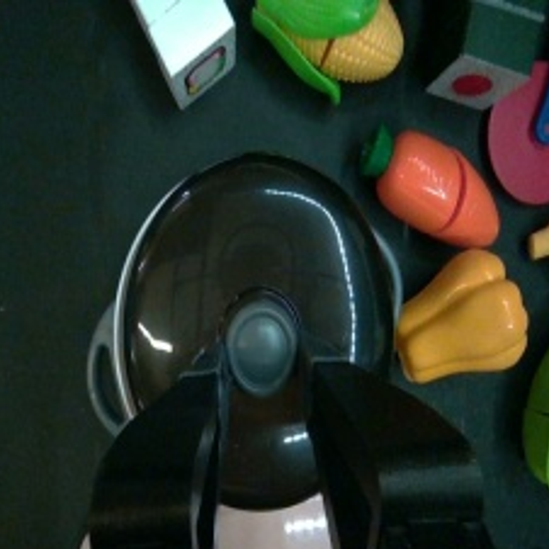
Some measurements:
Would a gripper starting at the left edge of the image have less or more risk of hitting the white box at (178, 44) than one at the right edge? More.
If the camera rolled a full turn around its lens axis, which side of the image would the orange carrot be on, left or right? Right.
